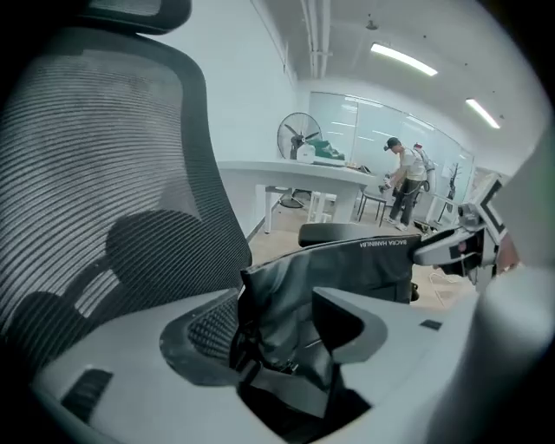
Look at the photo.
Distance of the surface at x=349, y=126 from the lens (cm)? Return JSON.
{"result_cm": 237.1}
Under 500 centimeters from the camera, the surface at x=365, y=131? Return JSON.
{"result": true}
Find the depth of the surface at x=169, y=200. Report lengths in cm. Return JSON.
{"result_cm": 14.3}
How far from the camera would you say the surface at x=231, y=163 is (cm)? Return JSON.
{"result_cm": 36.8}
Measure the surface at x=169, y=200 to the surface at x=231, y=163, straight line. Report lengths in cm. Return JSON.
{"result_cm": 27.2}
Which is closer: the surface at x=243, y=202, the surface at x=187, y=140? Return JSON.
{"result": "surface at x=187, y=140"}
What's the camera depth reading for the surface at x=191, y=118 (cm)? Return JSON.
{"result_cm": 15.6}
